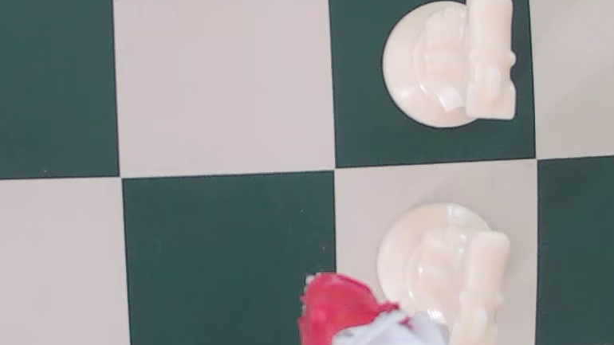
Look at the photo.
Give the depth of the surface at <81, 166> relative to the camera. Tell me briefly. Depth: 17.1 cm.
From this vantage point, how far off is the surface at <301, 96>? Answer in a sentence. I'd estimate 17.3 cm.
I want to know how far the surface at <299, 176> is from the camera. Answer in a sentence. That's 17.3 cm.
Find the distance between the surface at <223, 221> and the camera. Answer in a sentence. The depth is 17.3 cm.
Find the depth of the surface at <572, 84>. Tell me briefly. 17.6 cm from the camera.
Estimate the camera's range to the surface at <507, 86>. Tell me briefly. Maybe 15.7 cm.
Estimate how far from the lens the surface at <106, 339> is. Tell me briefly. Depth: 17.3 cm.
